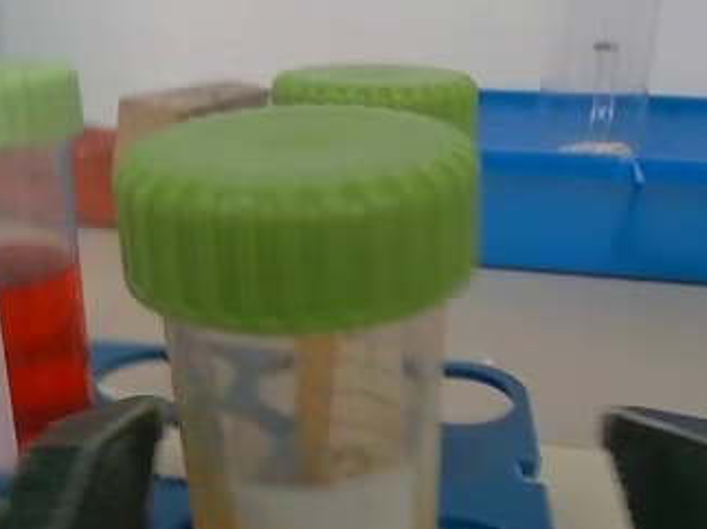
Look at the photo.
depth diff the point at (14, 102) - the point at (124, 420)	4.9 cm
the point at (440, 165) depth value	7.9 cm
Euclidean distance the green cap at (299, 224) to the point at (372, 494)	3.1 cm
